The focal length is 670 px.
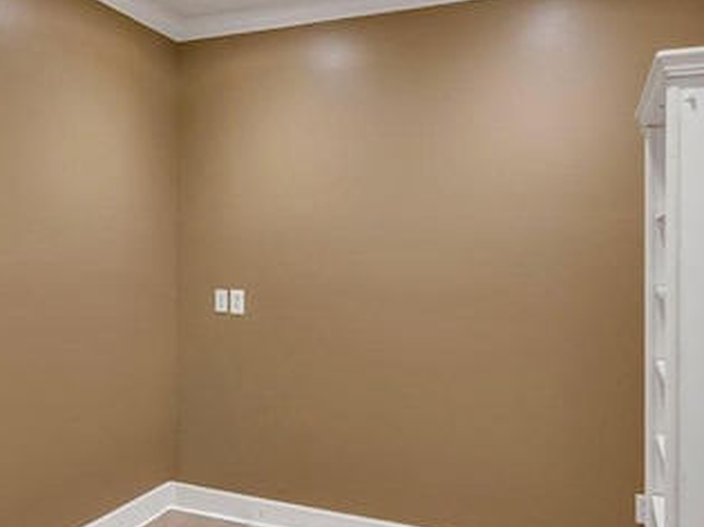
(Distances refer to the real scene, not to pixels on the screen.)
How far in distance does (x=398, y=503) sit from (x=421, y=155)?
162cm

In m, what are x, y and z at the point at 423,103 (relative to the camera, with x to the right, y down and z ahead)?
(0.31, -0.72, 3.10)

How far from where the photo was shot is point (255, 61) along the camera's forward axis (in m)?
3.39

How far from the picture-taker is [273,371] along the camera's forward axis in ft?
10.9

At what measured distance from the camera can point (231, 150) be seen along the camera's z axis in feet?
11.3

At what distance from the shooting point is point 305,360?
328 cm

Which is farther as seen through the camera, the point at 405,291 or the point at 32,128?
the point at 405,291

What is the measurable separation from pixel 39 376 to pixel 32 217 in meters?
0.65

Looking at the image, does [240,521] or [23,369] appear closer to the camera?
[23,369]

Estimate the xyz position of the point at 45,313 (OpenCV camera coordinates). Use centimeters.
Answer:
(-129, 21, 268)

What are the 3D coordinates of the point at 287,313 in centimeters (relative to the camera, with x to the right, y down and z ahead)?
(-33, 26, 332)

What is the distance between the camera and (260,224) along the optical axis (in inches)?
133

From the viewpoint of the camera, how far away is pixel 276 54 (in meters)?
3.35

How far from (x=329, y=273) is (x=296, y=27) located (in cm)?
122

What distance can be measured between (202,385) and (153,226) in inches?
34.6

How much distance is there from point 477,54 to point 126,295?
77.4 inches

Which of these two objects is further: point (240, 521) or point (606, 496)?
point (240, 521)

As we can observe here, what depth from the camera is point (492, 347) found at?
298cm

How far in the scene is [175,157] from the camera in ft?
11.6

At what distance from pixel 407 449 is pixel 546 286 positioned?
970 mm

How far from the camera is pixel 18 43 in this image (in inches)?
101
